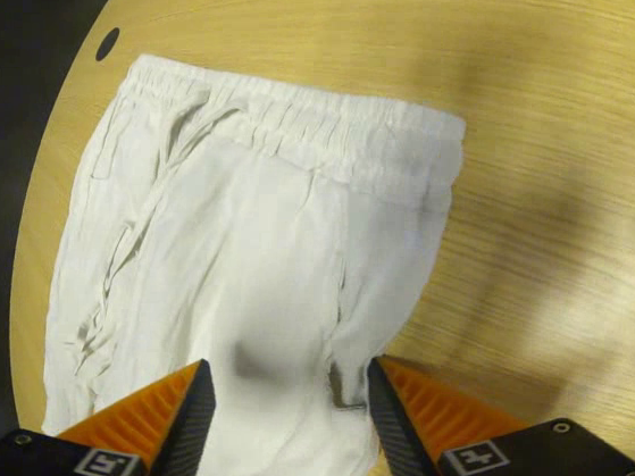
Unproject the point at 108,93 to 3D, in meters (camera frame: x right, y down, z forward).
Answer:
(-0.222, -0.174, 0.314)

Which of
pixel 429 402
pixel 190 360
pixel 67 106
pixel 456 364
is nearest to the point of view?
pixel 429 402

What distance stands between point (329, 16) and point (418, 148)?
0.374ft

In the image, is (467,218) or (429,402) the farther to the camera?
(467,218)

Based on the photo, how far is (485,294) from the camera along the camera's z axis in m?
0.131

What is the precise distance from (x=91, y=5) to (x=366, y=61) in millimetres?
554

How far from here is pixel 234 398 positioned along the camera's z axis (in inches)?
6.58

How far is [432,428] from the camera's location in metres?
0.092

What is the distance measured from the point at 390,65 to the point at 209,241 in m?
0.136

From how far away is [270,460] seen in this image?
0.157 metres

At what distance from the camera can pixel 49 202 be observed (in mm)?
370

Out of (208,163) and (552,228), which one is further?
(208,163)

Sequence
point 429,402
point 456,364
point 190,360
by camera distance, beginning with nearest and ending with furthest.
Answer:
1. point 429,402
2. point 456,364
3. point 190,360

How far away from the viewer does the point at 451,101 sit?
14.1cm

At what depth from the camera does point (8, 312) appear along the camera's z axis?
0.469m

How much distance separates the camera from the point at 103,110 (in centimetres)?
31.2

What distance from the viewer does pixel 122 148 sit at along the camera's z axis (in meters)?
0.253

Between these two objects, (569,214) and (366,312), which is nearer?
(569,214)

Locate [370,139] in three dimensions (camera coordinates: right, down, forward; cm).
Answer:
(2.4, -4.8, 15.2)

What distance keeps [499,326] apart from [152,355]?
0.582 ft

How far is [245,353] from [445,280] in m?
0.100

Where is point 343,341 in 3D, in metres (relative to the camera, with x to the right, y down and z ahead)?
(0.012, 0.050, 0.149)

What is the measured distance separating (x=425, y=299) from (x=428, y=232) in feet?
0.101
